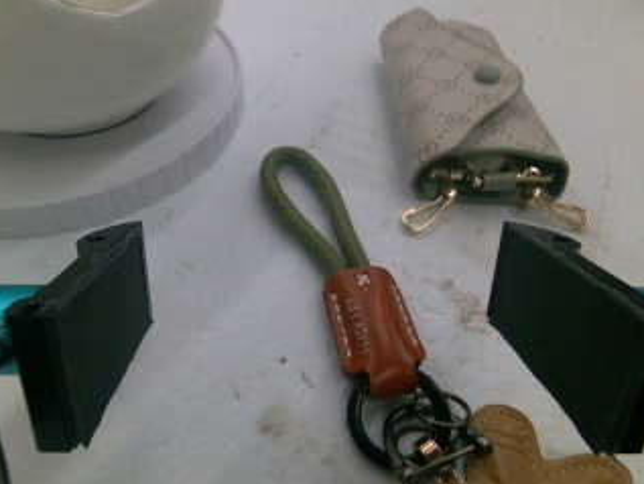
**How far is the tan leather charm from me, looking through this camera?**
Roughly 0.122 meters.

